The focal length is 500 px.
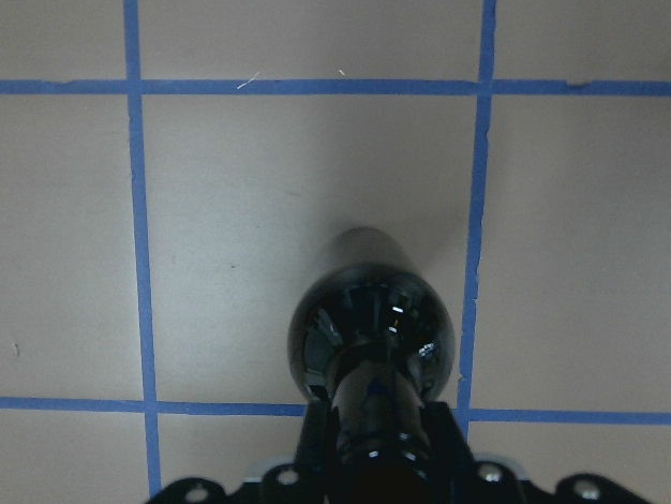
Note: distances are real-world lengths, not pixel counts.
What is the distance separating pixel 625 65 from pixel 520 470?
0.304 m

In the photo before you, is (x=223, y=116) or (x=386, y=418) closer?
(x=386, y=418)

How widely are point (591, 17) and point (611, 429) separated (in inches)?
11.72

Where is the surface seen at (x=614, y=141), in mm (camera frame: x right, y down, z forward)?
(192, -76, 338)

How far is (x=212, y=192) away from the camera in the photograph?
356 mm

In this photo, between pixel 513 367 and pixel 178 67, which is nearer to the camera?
pixel 178 67

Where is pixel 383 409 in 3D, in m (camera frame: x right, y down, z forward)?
(0.013, 0.043, 0.137)

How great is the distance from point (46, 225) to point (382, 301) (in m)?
0.289

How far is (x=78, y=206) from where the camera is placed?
36.3 centimetres

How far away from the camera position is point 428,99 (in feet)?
1.110

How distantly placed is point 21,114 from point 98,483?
0.958 ft

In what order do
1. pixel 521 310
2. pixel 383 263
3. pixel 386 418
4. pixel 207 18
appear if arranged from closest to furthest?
pixel 386 418 → pixel 383 263 → pixel 207 18 → pixel 521 310

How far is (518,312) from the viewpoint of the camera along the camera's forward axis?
363mm

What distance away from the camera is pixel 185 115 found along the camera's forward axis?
0.347m

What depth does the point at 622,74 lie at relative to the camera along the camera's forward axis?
330 mm

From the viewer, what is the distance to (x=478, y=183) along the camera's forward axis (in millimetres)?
347

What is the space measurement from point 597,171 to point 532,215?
5.3 cm

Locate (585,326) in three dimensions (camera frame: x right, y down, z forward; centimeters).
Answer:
(18.4, 5.5, 36.2)

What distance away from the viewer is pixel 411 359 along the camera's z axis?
0.190 m

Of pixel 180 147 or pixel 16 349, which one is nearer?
pixel 180 147

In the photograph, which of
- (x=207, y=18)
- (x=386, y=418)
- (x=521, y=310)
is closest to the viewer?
(x=386, y=418)

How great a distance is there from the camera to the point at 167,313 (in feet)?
1.228

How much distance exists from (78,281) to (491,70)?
333 millimetres
